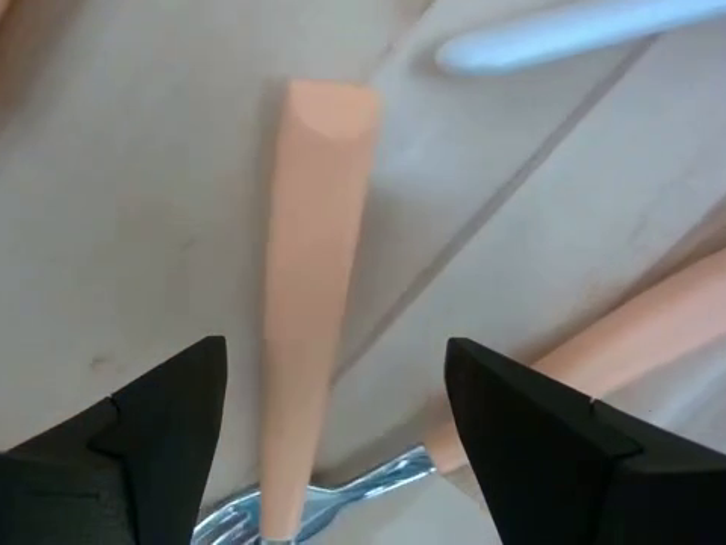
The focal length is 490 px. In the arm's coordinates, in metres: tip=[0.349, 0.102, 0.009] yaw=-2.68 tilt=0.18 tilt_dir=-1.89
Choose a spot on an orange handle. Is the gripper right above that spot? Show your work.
Orange handle: pixel (707, 302)
Spot straight below the gripper: (337, 353)
Offset right in the picture ≈ 0.104 m
Offset up in the picture ≈ 0.005 m
Picture right, in the arm's axes = (cos(yaw), sin(yaw)) = (cos(-2.68), sin(-2.68)) = (-0.895, -0.445)
Picture up, in the arm's axes = (-sin(yaw), cos(yaw)) = (0.445, -0.895)
Move = offset right * picture right + offset up * picture up = 0.104 * (-0.895, -0.445) + 0.005 * (0.445, -0.895) = (-0.091, -0.051) m
New position = tip + move = (0.349, 0.102) + (-0.091, -0.051) = (0.258, 0.051) m
Length of the move = sqrt((-0.091)^2 + (-0.051)^2) = 0.104 m
Lined up (within 0.02 m)? 0.104 >= 0.02, so no
